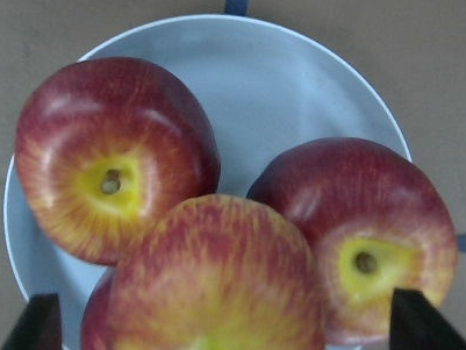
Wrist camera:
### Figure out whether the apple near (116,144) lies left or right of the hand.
Left

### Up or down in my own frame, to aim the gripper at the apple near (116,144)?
Up

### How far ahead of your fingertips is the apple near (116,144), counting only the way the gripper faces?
0.024 metres

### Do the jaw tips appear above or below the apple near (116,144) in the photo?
Below

